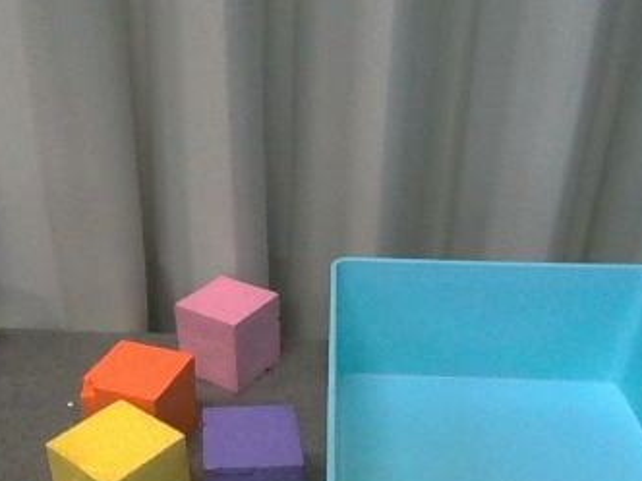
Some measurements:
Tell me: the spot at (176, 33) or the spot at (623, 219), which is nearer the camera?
the spot at (176, 33)
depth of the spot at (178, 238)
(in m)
0.682 meters
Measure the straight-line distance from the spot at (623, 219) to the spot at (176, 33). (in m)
0.413 meters
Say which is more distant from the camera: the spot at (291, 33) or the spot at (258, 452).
the spot at (291, 33)
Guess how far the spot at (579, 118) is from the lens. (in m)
0.615 meters
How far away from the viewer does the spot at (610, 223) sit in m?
0.706 meters
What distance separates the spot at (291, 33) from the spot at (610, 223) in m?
0.326 meters
